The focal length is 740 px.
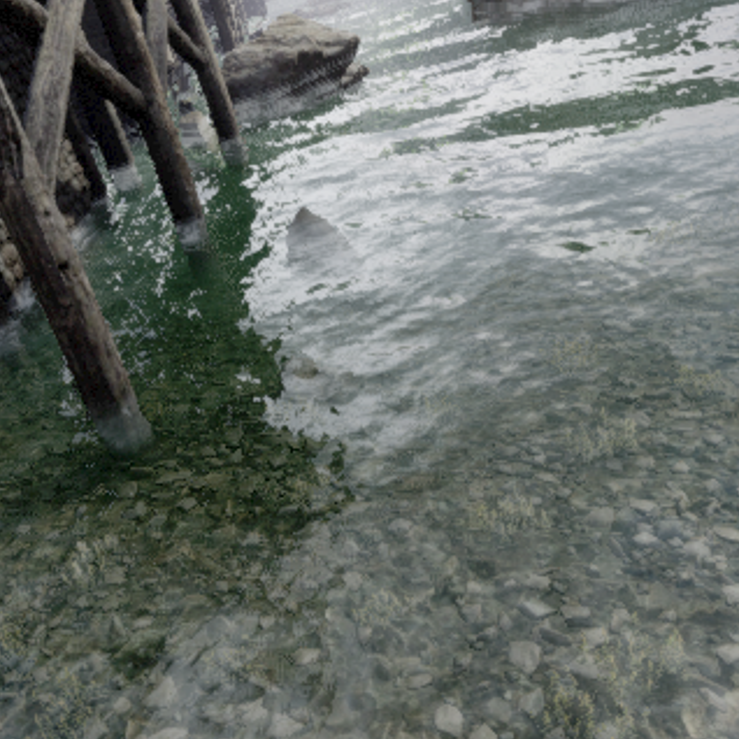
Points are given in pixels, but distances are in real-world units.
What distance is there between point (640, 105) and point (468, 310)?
7019 mm

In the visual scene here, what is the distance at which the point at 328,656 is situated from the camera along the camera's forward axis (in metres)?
4.22

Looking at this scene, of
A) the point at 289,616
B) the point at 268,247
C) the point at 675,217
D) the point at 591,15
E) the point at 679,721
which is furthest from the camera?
the point at 591,15

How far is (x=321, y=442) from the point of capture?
624 centimetres

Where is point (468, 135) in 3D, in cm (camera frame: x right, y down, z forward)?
(157, -399, 1397)

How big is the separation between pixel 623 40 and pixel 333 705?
16788 mm

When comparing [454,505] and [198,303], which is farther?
[198,303]

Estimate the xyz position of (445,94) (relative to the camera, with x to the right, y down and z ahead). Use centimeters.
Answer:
(143, -580, 1714)

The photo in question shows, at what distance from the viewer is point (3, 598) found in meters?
4.91

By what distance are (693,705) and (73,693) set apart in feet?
10.9

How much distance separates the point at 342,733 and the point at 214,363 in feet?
15.7

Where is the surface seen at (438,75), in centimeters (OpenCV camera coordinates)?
(140, -677, 1874)

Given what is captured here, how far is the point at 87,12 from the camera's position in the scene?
57.1 ft

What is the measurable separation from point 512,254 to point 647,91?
20.6 feet

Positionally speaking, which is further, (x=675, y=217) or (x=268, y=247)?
(x=268, y=247)

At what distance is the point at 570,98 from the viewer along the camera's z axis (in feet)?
47.9

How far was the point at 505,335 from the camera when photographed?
7.42m

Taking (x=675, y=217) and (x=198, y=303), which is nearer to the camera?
(x=675, y=217)

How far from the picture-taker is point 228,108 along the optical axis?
1431 cm

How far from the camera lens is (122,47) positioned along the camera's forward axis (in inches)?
366

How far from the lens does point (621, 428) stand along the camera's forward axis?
220 inches

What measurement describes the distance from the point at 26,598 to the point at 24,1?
206 inches

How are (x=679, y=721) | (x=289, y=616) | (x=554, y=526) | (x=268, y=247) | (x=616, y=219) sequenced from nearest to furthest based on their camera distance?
(x=679, y=721), (x=289, y=616), (x=554, y=526), (x=616, y=219), (x=268, y=247)
